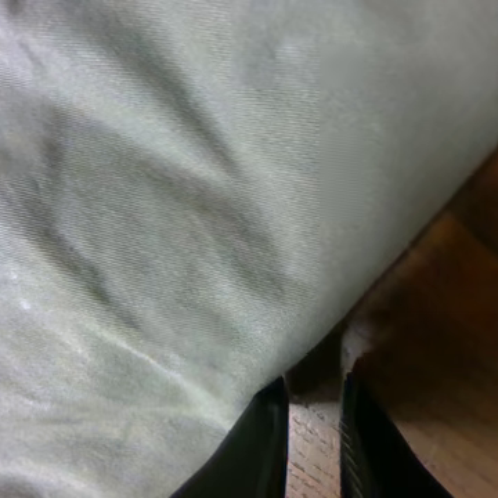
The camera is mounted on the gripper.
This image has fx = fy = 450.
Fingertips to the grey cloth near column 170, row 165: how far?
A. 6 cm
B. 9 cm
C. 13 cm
A
